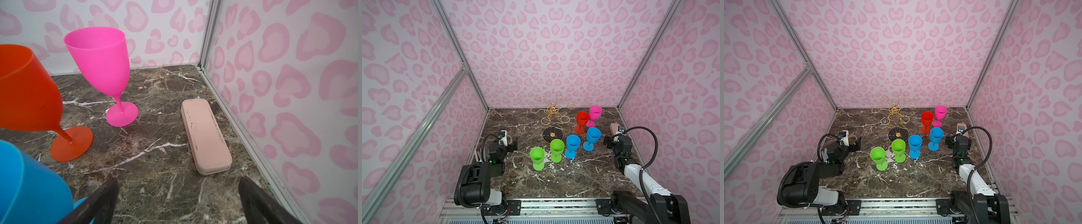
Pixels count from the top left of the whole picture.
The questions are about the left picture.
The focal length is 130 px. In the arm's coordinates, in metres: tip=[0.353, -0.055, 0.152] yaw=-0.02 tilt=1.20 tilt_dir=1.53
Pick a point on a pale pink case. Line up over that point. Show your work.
Pale pink case: pixel (205, 133)
Going straight down, the gripper lands at: (172, 210)
Offset right in the image ≈ 0.066 m
Offset up in the image ≈ 0.117 m
Image right, in the arm's axes = (cos(yaw), sin(yaw)) = (cos(-0.02), sin(-0.02)) = (1.000, -0.020)
Image up, in the arm's axes = (-sin(yaw), cos(yaw)) = (0.020, 1.000)
Move = offset right * image right + offset up * image up = 0.066 * (1.000, -0.020) + 0.117 * (0.020, 1.000) = (0.068, 0.116) m
New position = tip + move = (0.353, -0.055) + (0.068, 0.116) = (0.421, 0.061) m
Distance to move = sqrt(0.068^2 + 0.116^2) = 0.134 m
Already lined up (within 0.02 m)? 0.134 >= 0.02, so no
